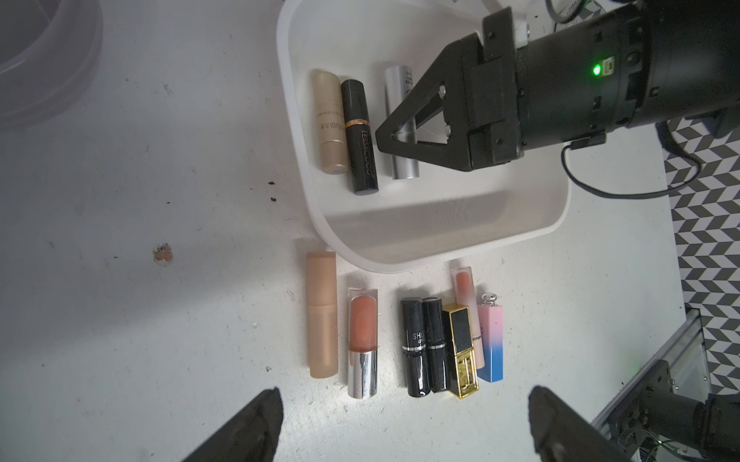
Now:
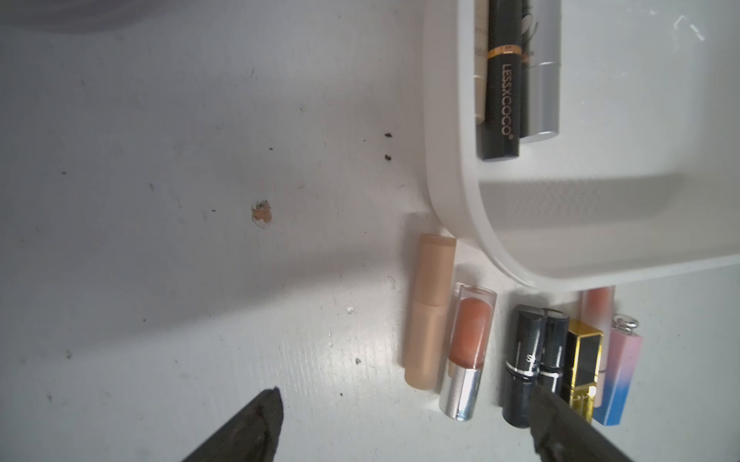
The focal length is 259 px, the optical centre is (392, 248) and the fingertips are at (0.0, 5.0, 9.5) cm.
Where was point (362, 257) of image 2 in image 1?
[261, 278]
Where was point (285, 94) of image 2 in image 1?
[178, 161]
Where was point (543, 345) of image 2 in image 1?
[425, 325]
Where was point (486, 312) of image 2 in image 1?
[370, 305]
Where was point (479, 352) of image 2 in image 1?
[371, 337]
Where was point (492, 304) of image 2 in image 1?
[375, 297]
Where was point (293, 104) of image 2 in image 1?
[186, 168]
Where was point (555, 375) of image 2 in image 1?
[439, 346]
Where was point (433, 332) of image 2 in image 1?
[327, 327]
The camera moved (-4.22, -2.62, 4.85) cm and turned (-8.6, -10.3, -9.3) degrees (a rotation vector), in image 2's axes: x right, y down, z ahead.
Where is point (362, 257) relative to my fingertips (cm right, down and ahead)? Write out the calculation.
Match in image 1: (261, 278)
Lens distortion: small
Without the rotation = (261, 278) rotated by (8.6, 10.3, 9.3) degrees = (315, 222)
Parallax in x = 315 − 362 = -47 px
Pixels from centre = 315 − 392 = -77 px
Depth = (focal length × move right − pixels from centre × move ahead) ÷ parallax = (259 × (-4.22) − (-77) × 4.85) ÷ (-47) = (-1092.98 − (-373.45)) ÷ (-47) = -719.53 ÷ (-47) = 15.3 cm
Right of the camera = (x − centre x) × depth ÷ focal length = (362 − 392) × 15.3 ÷ 259 = -1.8 cm
Down from the camera = (y − centre y) × depth ÷ focal length = (257 − 248) × 15.3 ÷ 259 = 0.5 cm
Offset = (right, down, depth) − fingertips = (-1.8, 0.5, 15.3) − (0.0, 5.0, 9.5) = (-1.8, -4.5, 5.8) cm
If I closed now, would that point be between the fingertips? no
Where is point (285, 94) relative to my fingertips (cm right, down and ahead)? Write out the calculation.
Match in image 1: (178, 161)
Lens distortion: small
Without the rotation = (178, 161) rotated by (8.6, 10.3, 9.3) degrees = (254, 99)
Parallax in x = 254 − 285 = -31 px
Pixels from centre = 254 − 392 = -138 px
Depth = (focal length × move right − pixels from centre × move ahead) ÷ parallax = (259 × (-4.22) − (-138) × 4.85) ÷ (-31) = (-1092.98 − (-669.3)) ÷ (-31) = -423.68 ÷ (-31) = 13.7 cm
Right of the camera ≈ -5.6 cm
Down from the camera ≈ -7.7 cm
Offset = (right, down, depth) − fingertips = (-5.6, -7.7, 13.7) − (0.0, 5.0, 9.5) = (-5.6, -12.7, 4.2) cm
If I closed now, would that point be between the fingertips? no
